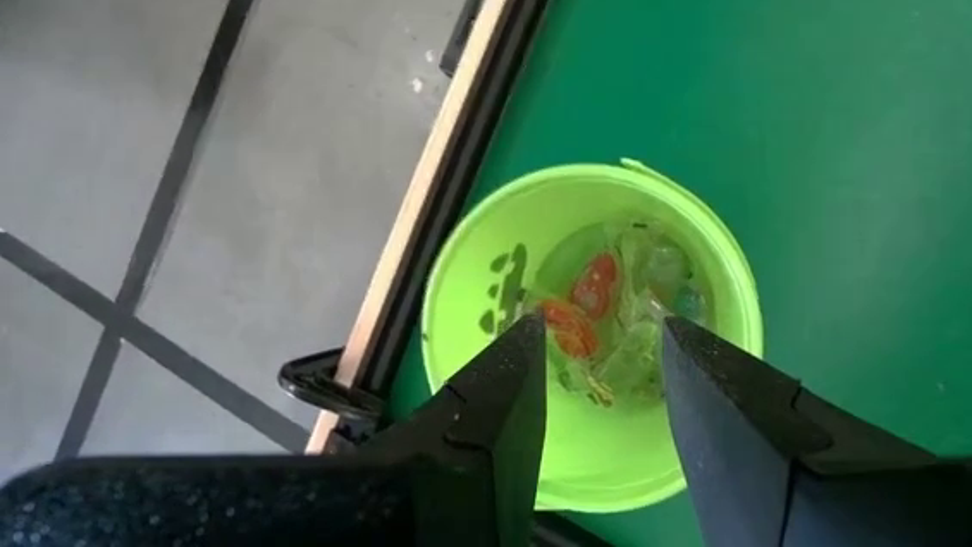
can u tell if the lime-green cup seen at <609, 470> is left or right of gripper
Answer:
Right.
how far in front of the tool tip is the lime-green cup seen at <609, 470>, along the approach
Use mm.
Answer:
~110 mm.
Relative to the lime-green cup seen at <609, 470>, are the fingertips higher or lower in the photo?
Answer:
Higher.
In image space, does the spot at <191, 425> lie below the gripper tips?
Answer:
Yes.
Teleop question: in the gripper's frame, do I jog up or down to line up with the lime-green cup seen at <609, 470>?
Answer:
Down.
